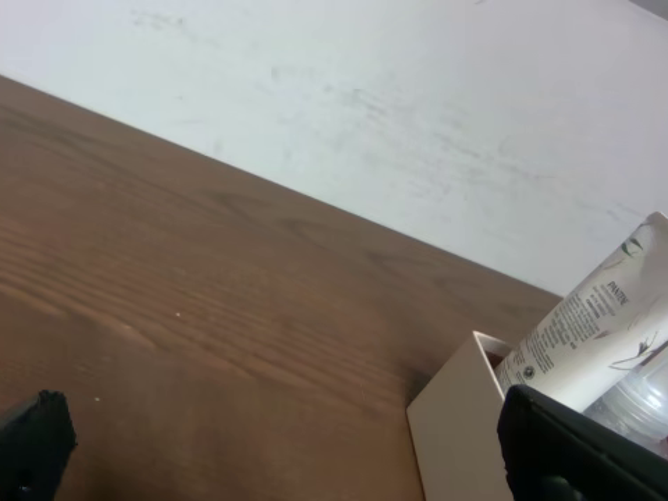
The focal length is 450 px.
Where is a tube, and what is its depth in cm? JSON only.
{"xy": [643, 292], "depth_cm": 22.6}
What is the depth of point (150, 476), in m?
0.243
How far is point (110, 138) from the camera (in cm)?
54.4
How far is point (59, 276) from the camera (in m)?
0.334
